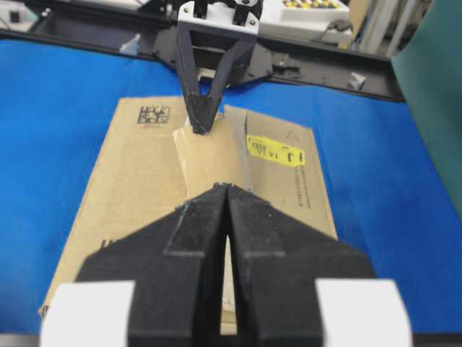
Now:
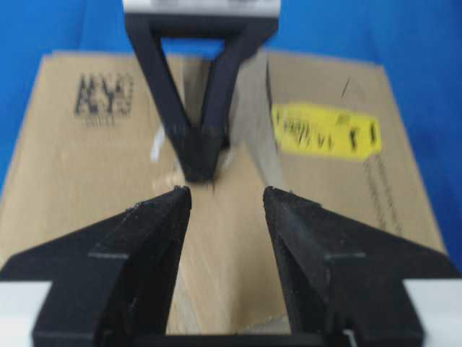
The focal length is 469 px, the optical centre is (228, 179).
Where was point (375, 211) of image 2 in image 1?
[296, 190]
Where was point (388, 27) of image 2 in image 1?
[327, 127]
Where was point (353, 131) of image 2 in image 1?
[290, 154]
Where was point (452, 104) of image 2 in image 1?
[363, 176]
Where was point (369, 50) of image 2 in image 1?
hidden
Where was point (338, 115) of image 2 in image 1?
[282, 145]
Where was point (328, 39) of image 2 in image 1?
hidden
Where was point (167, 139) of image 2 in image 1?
[187, 139]
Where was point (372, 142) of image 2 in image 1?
[300, 160]
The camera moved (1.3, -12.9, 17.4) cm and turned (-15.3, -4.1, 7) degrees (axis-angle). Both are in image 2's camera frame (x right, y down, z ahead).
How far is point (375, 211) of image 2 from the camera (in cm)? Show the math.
Match in image 1: (296, 190)
Lens distortion: small
With the camera's turn undone = (296, 190) rotated by (15.3, 4.1, -7) degrees = (327, 51)
Disparity in y = 51 - 211 = -160 px
Pixels from centre = 51 - 179 = -128 px
Depth = (focal length * move down - pixels from centre * move ahead) / disparity = (469 * (-12.9) - (-128) * 17.4) / (-160) = (-6050.1 - (-2227.2)) / (-160) = -3822.9 / (-160) = 23.9 cm
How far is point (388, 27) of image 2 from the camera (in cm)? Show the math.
Match in image 1: (327, 127)
Lens distortion: small
With the camera's turn undone = (327, 127) rotated by (15.3, 4.1, -7) degrees = (356, -24)
Disparity in y = -24 - 27 = -51 px
Pixels from centre = -24 - 179 = -203 px
Depth = (focal length * move down - pixels from centre * move ahead) / disparity = (469 * (-12.9) - (-203) * 17.4) / (-51) = (-6050.1 - (-3532.2)) / (-51) = -2517.9 / (-51) = 49.4 cm
